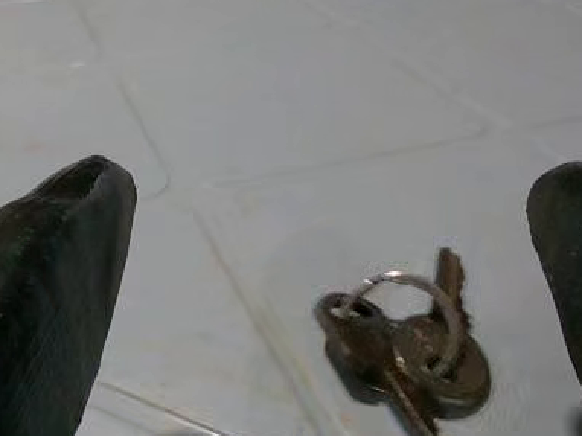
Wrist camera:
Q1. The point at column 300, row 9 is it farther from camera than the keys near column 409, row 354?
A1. yes

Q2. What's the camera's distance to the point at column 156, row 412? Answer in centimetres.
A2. Approximately 13 centimetres.

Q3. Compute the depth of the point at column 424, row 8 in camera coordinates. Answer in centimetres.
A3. 32 centimetres, roughly.

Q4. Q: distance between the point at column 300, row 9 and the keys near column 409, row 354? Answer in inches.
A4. Roughly 9 inches.

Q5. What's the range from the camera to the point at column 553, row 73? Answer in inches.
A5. Roughly 10 inches.

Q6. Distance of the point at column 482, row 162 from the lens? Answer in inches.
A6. Approximately 8 inches.

